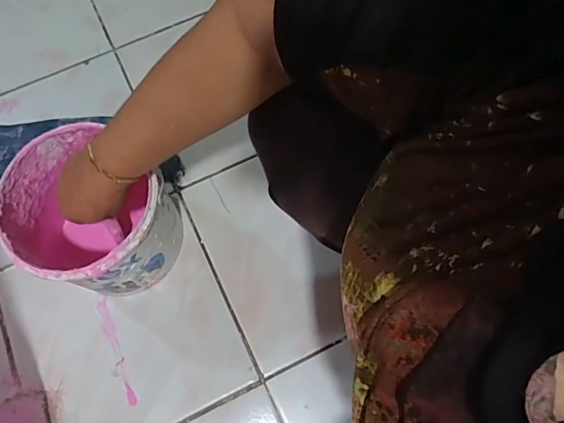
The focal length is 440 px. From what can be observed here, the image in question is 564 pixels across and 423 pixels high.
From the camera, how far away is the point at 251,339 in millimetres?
606

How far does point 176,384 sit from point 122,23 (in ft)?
2.049

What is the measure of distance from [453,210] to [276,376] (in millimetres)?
441

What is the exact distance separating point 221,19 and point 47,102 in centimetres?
50.6

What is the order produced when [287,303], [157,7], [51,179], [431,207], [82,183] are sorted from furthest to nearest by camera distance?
1. [157,7]
2. [287,303]
3. [51,179]
4. [82,183]
5. [431,207]

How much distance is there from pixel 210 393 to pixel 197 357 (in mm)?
48

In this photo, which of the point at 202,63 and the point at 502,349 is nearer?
the point at 502,349

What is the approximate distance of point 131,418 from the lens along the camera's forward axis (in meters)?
0.568

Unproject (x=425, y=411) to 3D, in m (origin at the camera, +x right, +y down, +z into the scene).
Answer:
(0.068, 0.096, 0.225)

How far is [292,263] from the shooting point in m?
0.625

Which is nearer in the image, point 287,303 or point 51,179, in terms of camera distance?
point 51,179

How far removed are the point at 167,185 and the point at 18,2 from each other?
1.523 feet

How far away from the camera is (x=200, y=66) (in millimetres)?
315

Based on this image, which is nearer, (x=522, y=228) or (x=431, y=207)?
(x=522, y=228)

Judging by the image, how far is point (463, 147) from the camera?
219 mm

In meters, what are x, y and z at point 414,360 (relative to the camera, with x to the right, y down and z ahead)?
(0.065, 0.074, 0.232)

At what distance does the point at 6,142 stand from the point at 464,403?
69.9cm

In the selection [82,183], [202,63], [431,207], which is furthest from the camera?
[82,183]

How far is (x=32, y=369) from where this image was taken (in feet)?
1.907

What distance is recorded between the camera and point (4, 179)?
47.1 cm

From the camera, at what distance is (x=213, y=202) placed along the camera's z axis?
654 mm

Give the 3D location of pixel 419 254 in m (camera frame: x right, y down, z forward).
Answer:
(0.070, 0.022, 0.235)

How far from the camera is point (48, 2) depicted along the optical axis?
74.6 centimetres
